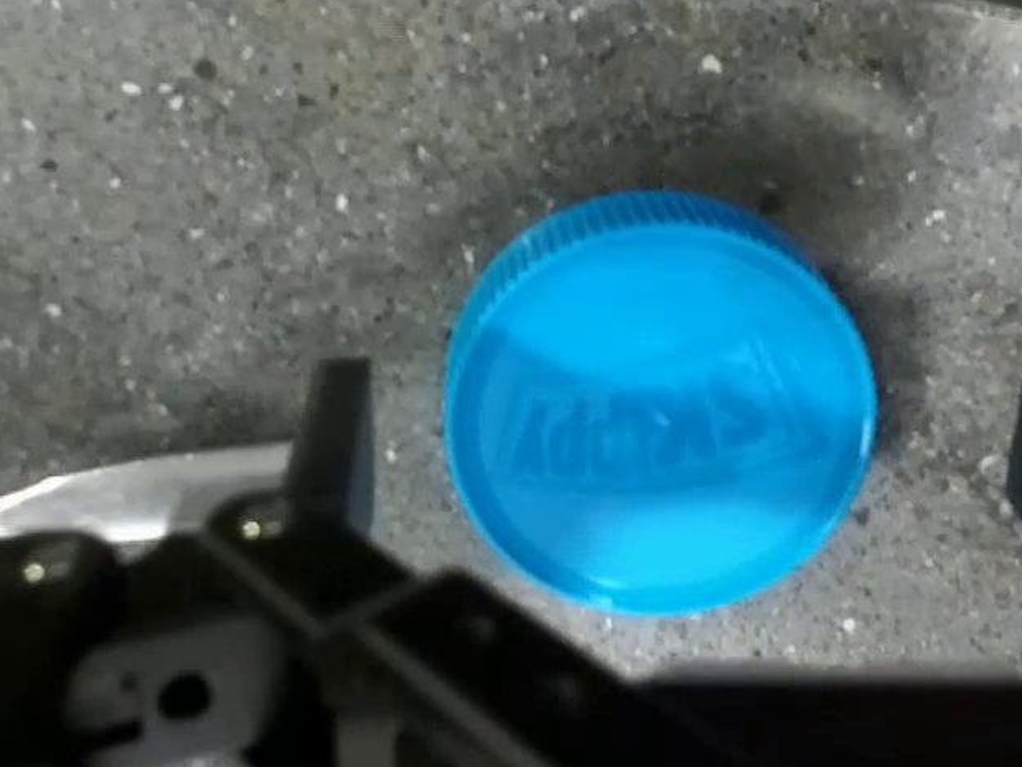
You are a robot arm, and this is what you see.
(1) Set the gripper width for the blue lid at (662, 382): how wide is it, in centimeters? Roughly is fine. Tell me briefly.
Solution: A gripper closing on the blue lid at (662, 382) needs an opening of about 7 centimeters.
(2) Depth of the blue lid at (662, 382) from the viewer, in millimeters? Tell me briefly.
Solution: Looking through the camera, the blue lid at (662, 382) is about 196 millimeters away.
